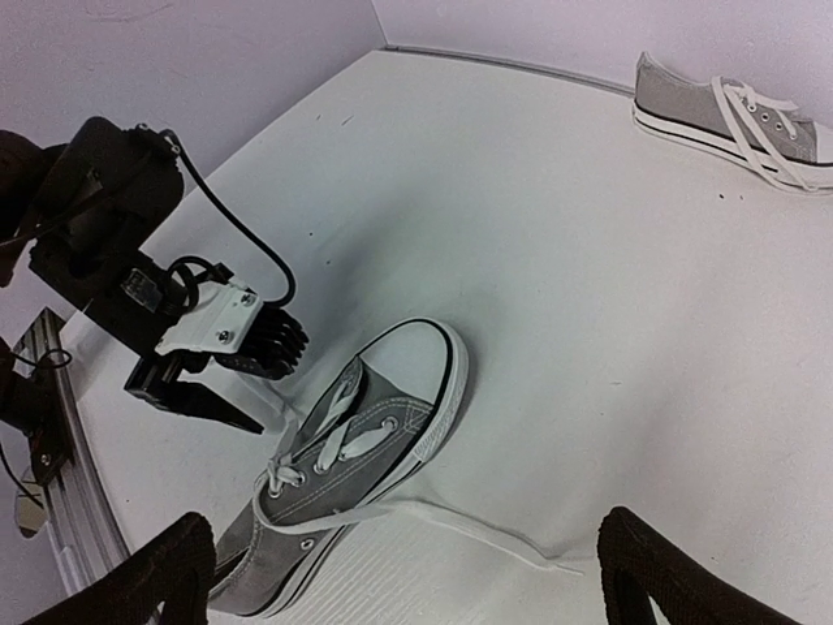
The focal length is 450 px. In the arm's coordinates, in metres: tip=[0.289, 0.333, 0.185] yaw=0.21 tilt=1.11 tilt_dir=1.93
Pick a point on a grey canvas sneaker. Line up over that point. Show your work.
Grey canvas sneaker: at (385, 416)
Where the gripper would land: (497, 570)
Error right in the picture ≈ -0.055 m
Error up in the picture ≈ 0.092 m
Picture right, in the arm's axes = (cos(yaw), sin(yaw)) = (cos(0.21), sin(0.21)) = (0.978, 0.208)
Picture up, in the arm's axes = (-sin(yaw), cos(yaw)) = (-0.208, 0.978)
Move = error right · picture right + error up · picture up = -0.055 · (0.978, 0.208) + 0.092 · (-0.208, 0.978) = (-0.073, 0.079) m
Target = tip + move = (0.289, 0.333) + (-0.073, 0.079) = (0.216, 0.412) m
Distance to move = √((-0.073)² + 0.079²) = 0.108 m
Lined up before the move (within 0.02 m)? 0.108 ≥ 0.02, so no
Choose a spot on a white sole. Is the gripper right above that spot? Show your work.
White sole: at (695, 136)
Where the gripper would land: (497, 570)
Error right in the picture ≈ 0.251 m
Error up in the picture ≈ 0.337 m
Picture right, in the arm's axes = (cos(yaw), sin(yaw)) = (cos(0.21), sin(0.21)) = (0.978, 0.208)
Picture up, in the arm's axes = (-sin(yaw), cos(yaw)) = (-0.208, 0.978)
Move = error right · picture right + error up · picture up = 0.251 · (0.978, 0.208) + 0.337 · (-0.208, 0.978) = (0.175, 0.382) m
Target = tip + move = (0.289, 0.333) + (0.175, 0.382) = (0.464, 0.715) m
Distance to move = √(0.175² + 0.382²) = 0.420 m
Lined up (within 0.02 m)? 0.420 ≥ 0.02, so no
